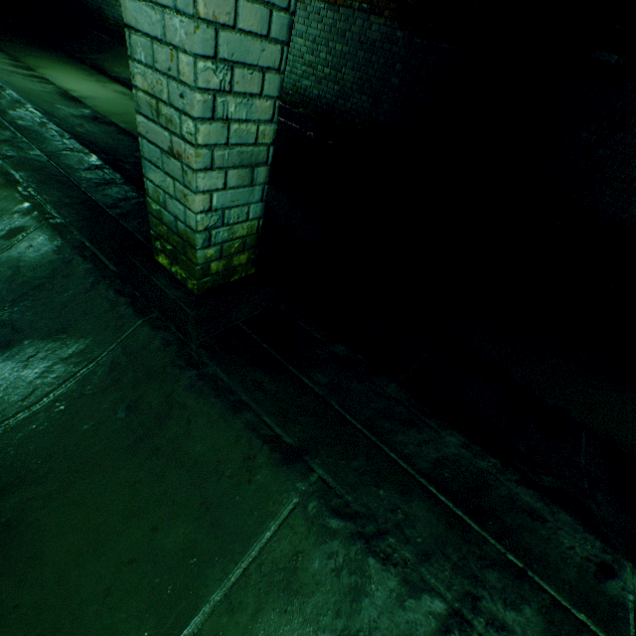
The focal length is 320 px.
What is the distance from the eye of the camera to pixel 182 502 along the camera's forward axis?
1.35m

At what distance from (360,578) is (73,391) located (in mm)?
1587

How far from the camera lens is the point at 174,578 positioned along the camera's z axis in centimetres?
121

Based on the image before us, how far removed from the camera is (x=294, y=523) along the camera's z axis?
1276 millimetres

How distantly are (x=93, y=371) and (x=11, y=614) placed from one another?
0.95 metres

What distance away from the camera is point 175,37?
1.06 m

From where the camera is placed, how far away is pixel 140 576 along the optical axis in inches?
47.8

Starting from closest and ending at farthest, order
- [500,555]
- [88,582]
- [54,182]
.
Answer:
[88,582], [500,555], [54,182]

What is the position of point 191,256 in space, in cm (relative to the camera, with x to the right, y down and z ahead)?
(-63, -30, 158)

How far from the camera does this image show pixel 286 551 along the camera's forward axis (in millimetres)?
1239

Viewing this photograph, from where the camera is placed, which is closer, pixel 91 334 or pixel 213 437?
pixel 213 437

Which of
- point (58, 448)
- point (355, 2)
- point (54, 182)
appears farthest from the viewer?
point (355, 2)

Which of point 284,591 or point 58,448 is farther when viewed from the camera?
point 58,448

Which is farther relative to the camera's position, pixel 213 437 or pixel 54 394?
pixel 54 394

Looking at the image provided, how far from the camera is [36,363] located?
5.60 ft

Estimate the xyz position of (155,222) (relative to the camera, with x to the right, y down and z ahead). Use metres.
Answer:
(-0.85, -0.50, 1.67)

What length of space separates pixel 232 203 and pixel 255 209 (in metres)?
0.17

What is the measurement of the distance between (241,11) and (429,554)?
2.09 meters

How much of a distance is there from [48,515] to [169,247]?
128cm

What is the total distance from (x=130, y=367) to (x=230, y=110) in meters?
1.31

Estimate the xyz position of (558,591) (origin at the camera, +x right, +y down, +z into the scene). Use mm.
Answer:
(958, 1088, 1264)

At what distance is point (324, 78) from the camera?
5.89 metres

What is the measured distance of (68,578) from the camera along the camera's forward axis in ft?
3.89
